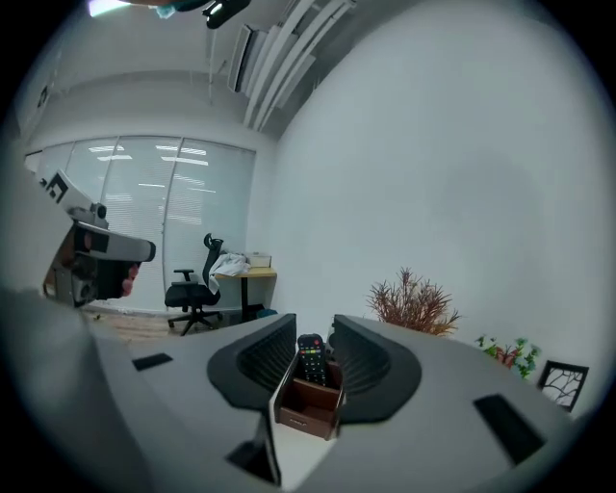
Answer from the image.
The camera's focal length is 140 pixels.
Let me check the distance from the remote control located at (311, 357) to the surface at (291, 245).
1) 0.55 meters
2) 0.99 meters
2
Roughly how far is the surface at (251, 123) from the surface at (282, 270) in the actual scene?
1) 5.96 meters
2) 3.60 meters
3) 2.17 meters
3
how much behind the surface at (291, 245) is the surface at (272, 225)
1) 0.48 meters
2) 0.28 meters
1
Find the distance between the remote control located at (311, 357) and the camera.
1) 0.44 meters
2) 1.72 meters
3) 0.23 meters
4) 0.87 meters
3
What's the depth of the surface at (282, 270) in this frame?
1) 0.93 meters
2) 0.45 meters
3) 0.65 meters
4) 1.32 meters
4
